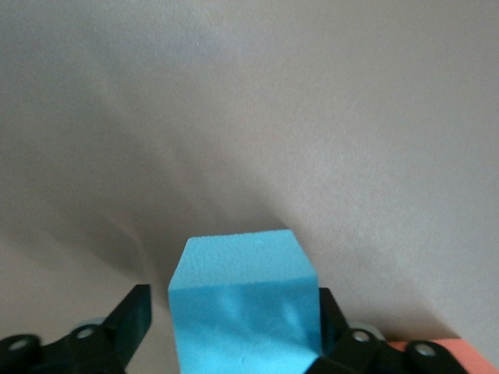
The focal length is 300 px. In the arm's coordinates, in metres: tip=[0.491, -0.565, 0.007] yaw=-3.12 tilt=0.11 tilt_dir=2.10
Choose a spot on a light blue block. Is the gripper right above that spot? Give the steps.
Light blue block: at (242, 312)
Where the gripper would land: (233, 304)
Gap right in the image: about 0.004 m
Gap up in the image: about 0.022 m (measured in the arm's xy plane; from this camera angle, the point appears below the landing spot)
Image right, in the arm's axes = (cos(yaw), sin(yaw)) = (cos(-3.12), sin(-3.12)) = (-1.000, -0.022)
Image up, in the arm's axes = (-sin(yaw), cos(yaw)) = (0.022, -1.000)
Move = gap right * image right + gap up * image up = 0.004 * (-1.000, -0.022) + 0.022 * (0.022, -1.000) = (-0.004, -0.022) m
New position = tip + move = (0.491, -0.565) + (-0.004, -0.022) = (0.487, -0.587) m
Distance to move = sqrt((-0.004)^2 + (-0.022)^2) = 0.022 m
Lined up (within 0.02 m)? 0.022 >= 0.02, so no
